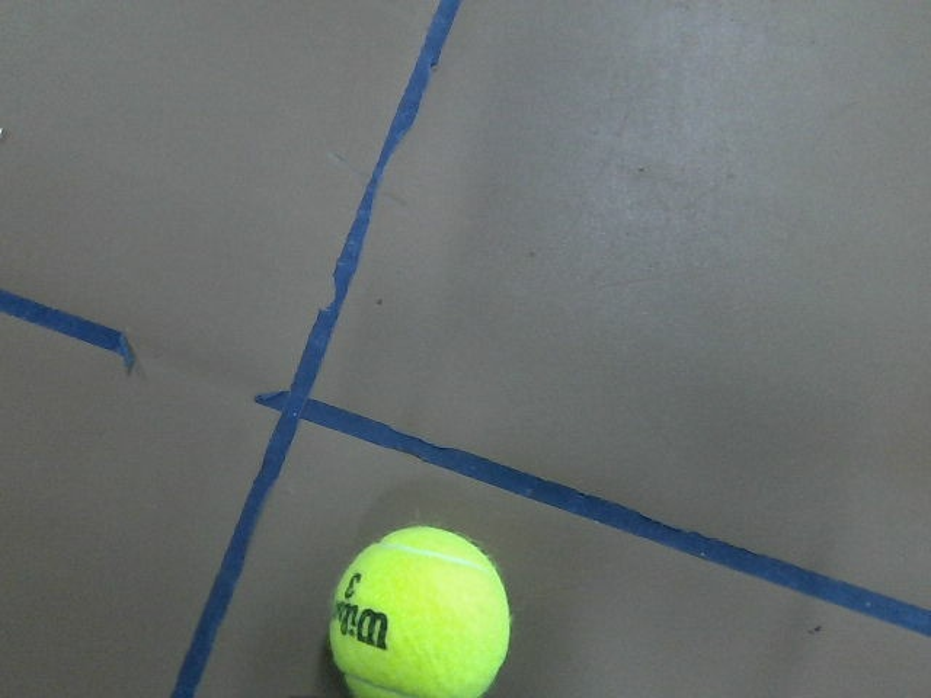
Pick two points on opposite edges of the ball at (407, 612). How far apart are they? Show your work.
Real size ~ 6.4 cm
Edge pixels: (333, 612), (508, 612)
Apparent size = 508 - 333 = 175 px
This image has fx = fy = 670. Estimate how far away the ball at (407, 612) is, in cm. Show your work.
Distance = focal length * real size / apparent size = 670 * 6.4 / 175 = 24.5 cm
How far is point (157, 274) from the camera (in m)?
0.323
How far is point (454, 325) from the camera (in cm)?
31.1
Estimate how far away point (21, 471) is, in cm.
31.1
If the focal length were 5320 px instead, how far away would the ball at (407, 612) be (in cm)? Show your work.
Distance = focal length * real size / apparent size = 5320 * 6.4 / 175 = 194.6 cm
